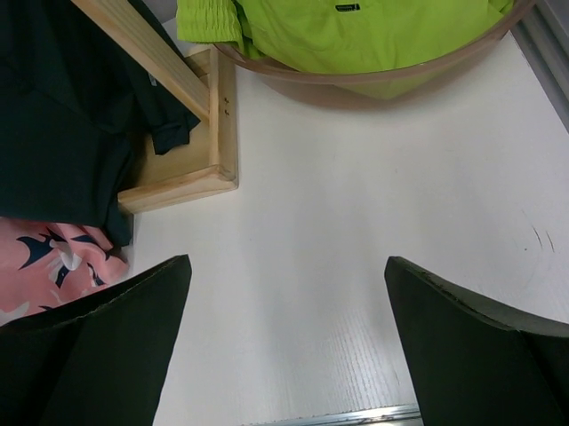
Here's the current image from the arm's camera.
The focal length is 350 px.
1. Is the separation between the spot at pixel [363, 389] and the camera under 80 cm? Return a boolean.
true
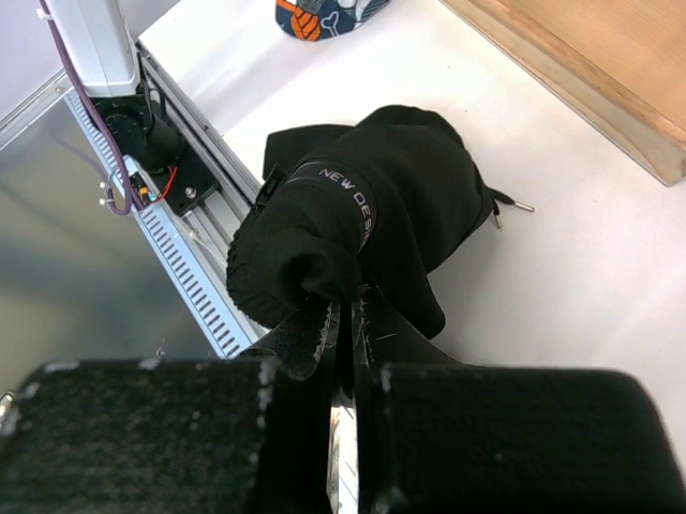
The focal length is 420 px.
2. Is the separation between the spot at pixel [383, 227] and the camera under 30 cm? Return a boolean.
true
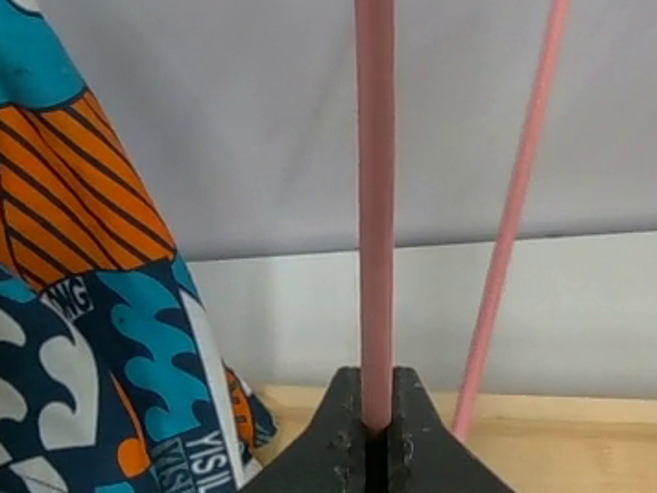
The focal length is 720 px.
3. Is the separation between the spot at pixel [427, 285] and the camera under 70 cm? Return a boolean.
true
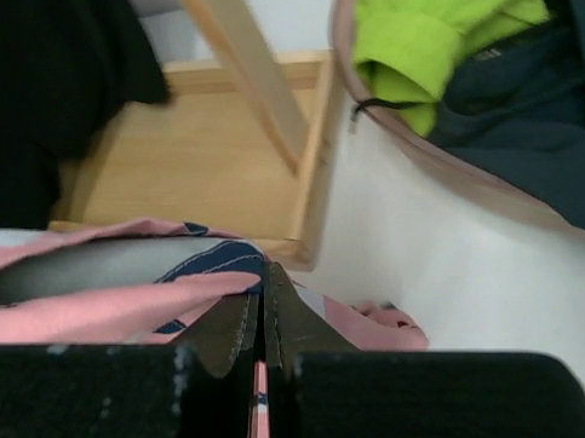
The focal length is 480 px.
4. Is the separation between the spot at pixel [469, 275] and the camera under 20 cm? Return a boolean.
false
